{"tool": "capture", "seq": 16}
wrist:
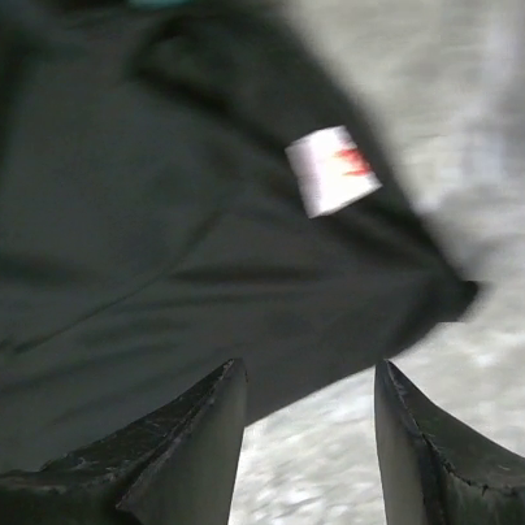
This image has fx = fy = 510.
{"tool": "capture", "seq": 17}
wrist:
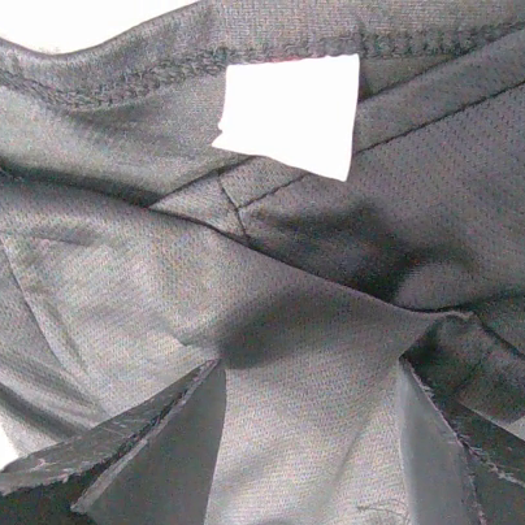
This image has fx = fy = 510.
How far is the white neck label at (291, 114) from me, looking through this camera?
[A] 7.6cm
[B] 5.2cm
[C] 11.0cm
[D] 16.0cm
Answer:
[C]
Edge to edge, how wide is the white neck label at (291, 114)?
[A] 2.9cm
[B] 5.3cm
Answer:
[A]
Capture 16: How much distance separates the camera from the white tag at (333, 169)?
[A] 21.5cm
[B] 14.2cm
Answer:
[A]
